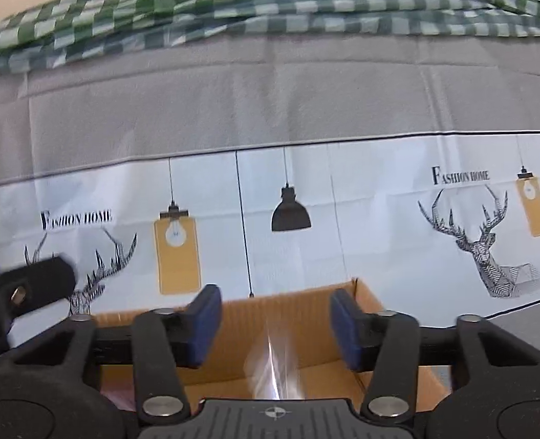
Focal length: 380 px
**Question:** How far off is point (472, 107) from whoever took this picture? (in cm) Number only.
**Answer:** 58.9

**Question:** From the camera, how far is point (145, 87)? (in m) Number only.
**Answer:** 0.514

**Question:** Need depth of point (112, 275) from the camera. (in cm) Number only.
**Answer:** 52.3

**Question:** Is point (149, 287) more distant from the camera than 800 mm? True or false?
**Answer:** false

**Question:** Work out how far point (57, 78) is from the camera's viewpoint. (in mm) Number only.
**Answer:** 487

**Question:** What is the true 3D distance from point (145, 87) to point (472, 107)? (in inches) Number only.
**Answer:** 21.3

